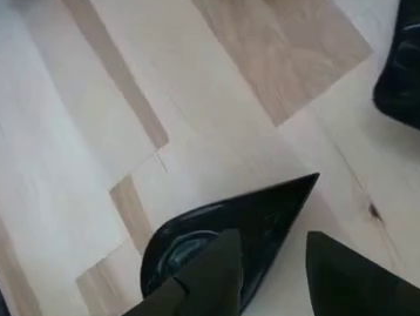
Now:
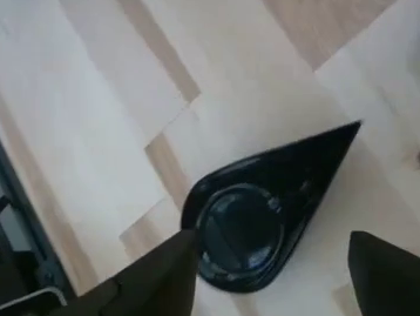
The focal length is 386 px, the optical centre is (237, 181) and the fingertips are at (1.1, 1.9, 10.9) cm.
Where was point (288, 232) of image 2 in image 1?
[248, 277]
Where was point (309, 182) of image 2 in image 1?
[270, 230]
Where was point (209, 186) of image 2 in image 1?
[172, 230]
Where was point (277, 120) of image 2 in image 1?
[241, 169]
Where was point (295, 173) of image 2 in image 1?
[255, 220]
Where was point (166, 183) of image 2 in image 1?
[128, 227]
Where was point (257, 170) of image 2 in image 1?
[220, 217]
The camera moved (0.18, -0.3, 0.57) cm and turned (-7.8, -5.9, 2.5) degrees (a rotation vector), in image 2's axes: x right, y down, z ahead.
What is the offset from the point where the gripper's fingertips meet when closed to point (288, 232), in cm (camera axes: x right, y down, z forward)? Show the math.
Match in image 1: (248, 277)
Lens distortion: small
Corrected for the turn = (248, 277) rotated by (7.8, 5.9, -2.5) degrees = (290, 222)
Parallax in y = 222 - 232 = -10 px
Pixels from centre = 222 - 181 = 41 px
Depth = (focal length · move down - pixels from centre · move ahead) / parallax = (386 · (-0.3) - 41 · 0.57) / (-10) = (-115.8 - 23.37) / (-10) = -139.17 / (-10) = 13.9 cm
Right of the camera = (x - centre x) · depth / focal length = (288 - 237) · 13.9 / 386 = 1.8 cm
Down from the camera = (y - centre y) · depth / focal length = (232 - 181) · 13.9 / 386 = 1.8 cm
Offset = (right, down, depth) - fingertips = (1.8, 1.8, 13.9) - (1.1, 1.9, 10.9) = (0.7, -0.1, 3.0) cm
Would closing now pinch that exact spot? no
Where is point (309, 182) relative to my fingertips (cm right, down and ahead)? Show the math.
Match in image 1: (270, 230)
Lens distortion: small
Corrected for the turn = (270, 230) rotated by (7.8, 5.9, -2.5) degrees = (311, 175)
Parallax in y = 175 - 182 = -7 px, too small to triangulate
Depth by eye ≈ 13.6 cm
Right of the camera = (x - centre x) · depth / focal length = (309 - 237) · 13.6 / 386 = 2.5 cm
Down from the camera = (y - centre y) · depth / focal length = (182 - 181) · 13.6 / 386 = 0.0 cm
Offset = (right, down, depth) - fingertips = (2.5, 0.0, 13.6) - (1.1, 1.9, 10.9) = (1.4, -1.9, 2.7) cm
Would closing now pinch that exact spot? no
